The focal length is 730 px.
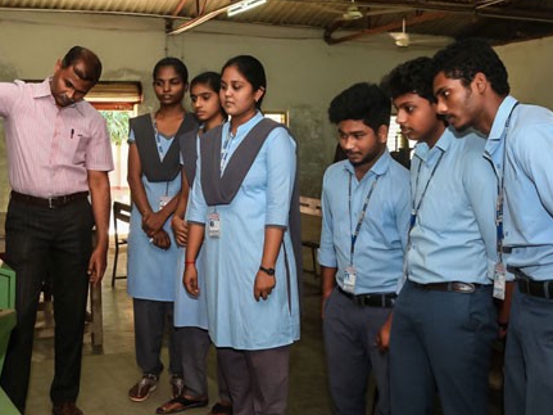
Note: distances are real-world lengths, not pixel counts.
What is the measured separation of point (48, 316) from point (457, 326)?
409cm

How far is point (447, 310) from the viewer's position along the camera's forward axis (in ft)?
7.42

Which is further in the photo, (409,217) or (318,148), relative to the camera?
(318,148)

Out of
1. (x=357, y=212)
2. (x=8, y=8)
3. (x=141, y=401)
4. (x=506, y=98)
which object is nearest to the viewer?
(x=506, y=98)

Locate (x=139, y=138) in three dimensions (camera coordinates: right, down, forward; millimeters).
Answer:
(-635, -320, 3353)

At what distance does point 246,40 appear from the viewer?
38.7 ft

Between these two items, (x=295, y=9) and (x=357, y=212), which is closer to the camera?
(x=357, y=212)

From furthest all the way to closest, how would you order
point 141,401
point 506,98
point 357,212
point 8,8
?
point 8,8, point 141,401, point 357,212, point 506,98

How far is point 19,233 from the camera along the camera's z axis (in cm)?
279

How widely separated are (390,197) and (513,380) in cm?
73

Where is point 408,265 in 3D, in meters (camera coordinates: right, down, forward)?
(0.42, 0.19, 2.40)

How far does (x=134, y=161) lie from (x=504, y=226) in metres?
1.81

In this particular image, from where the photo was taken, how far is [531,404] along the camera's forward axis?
6.97 ft

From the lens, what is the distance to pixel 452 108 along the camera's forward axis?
2206 millimetres

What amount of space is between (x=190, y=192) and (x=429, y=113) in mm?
1024

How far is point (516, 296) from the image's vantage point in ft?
7.24

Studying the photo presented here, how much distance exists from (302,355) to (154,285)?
1.86 meters

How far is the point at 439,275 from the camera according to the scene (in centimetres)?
228

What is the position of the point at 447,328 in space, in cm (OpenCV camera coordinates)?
(51, 36, 226)

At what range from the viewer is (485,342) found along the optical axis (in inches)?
89.7

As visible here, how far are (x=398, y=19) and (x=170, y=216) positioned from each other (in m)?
9.86

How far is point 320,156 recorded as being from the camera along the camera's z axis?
12.5 meters

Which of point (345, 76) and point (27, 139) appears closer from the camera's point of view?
point (27, 139)
